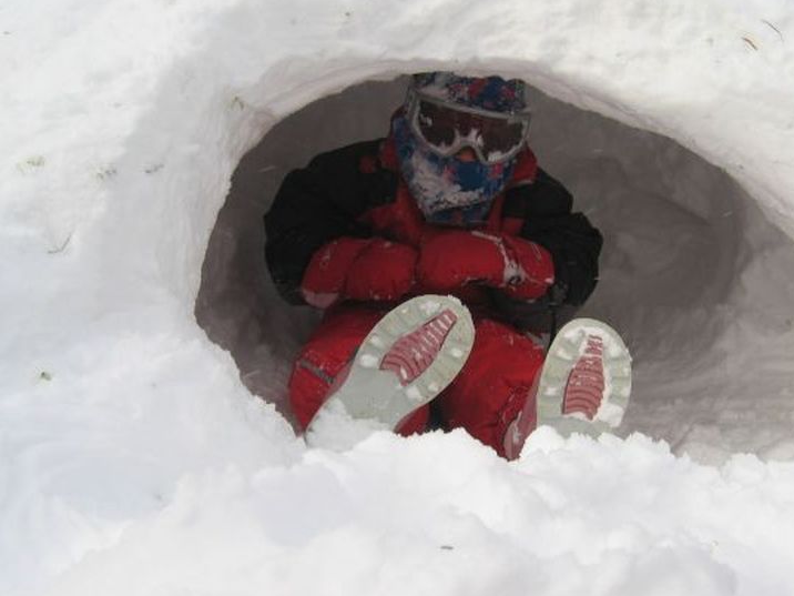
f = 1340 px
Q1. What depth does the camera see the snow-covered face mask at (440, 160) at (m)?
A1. 1.912 m

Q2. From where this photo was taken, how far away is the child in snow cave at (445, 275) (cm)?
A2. 190.8 cm

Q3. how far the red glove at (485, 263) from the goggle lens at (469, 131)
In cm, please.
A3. 18.8 cm

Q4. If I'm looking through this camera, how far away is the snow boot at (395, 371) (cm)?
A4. 163.1 cm

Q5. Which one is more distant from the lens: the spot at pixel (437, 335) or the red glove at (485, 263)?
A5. The red glove at (485, 263)

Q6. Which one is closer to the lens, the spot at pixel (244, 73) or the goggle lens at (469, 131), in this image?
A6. The spot at pixel (244, 73)

